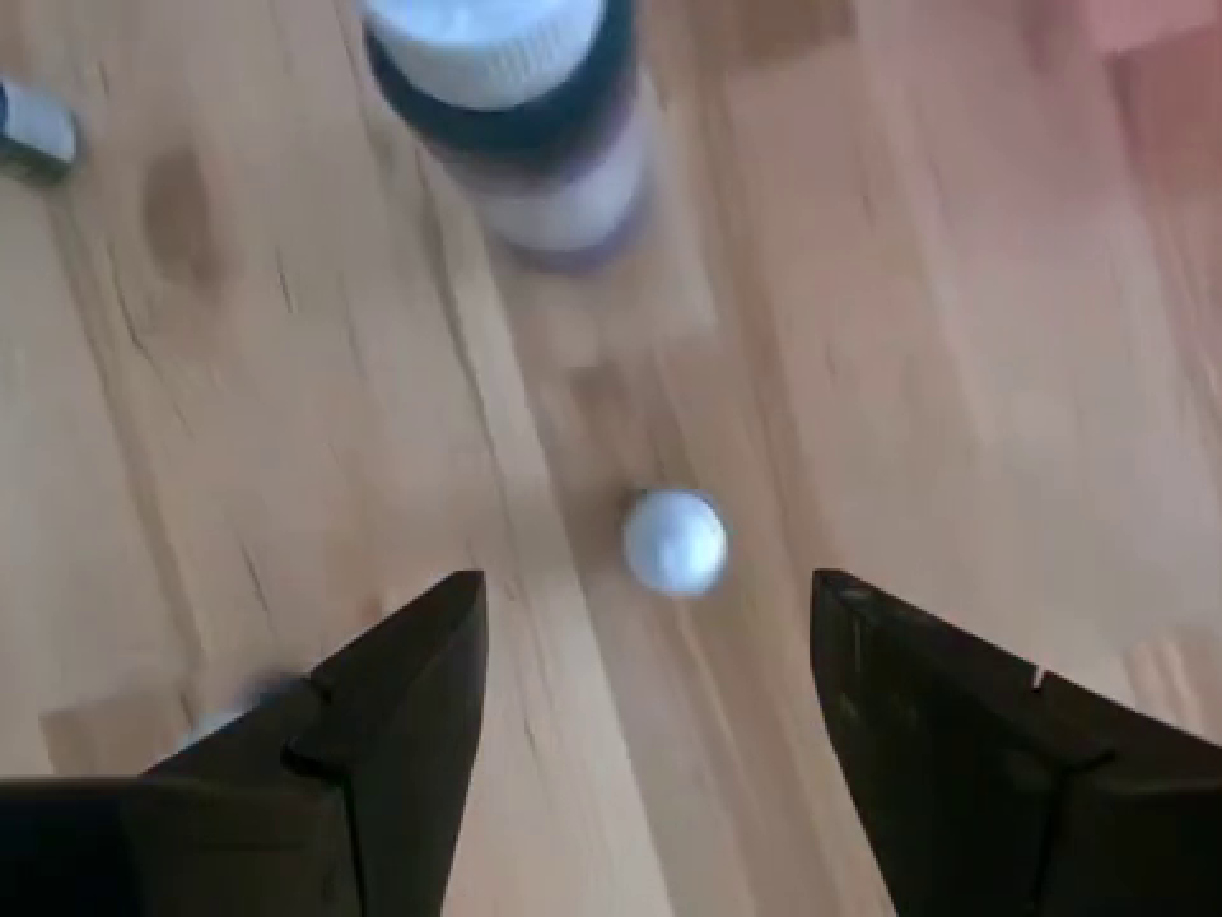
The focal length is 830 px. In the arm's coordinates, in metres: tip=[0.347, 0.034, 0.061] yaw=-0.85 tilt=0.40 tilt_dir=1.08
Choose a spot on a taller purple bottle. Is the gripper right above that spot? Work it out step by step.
Taller purple bottle: at (505, 103)
Where the gripper would land: (672, 557)
Offset right in the picture: about -0.016 m
Offset up in the picture: about 0.059 m
Picture right, in the arm's axes = (cos(yaw), sin(yaw)) = (cos(-0.85), sin(-0.85)) = (0.660, -0.751)
Picture up, in the arm's axes = (-sin(yaw), cos(yaw)) = (0.751, 0.660)
Move = offset right * picture right + offset up * picture up = -0.016 * (0.660, -0.751) + 0.059 * (0.751, 0.660) = (0.034, 0.051) m
Target = tip + move = (0.347, 0.034) + (0.034, 0.051) = (0.381, 0.085) m
Length of the move = sqrt(0.034^2 + 0.051^2) = 0.061 m
Lined up (within 0.02 m)? 0.061 >= 0.02, so no
